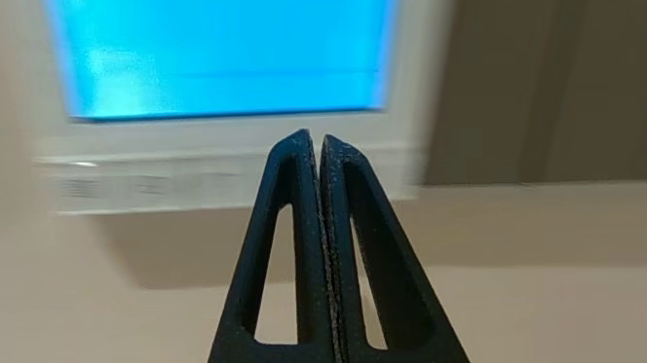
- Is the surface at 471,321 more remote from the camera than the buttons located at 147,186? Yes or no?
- yes
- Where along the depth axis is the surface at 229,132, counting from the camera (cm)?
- approximately 14.1 cm
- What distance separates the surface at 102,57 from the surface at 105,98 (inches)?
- approximately 0.4 in
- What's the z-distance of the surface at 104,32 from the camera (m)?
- approximately 0.122 m
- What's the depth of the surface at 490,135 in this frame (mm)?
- approximately 153 mm
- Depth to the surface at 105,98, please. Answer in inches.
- approximately 5.2 in
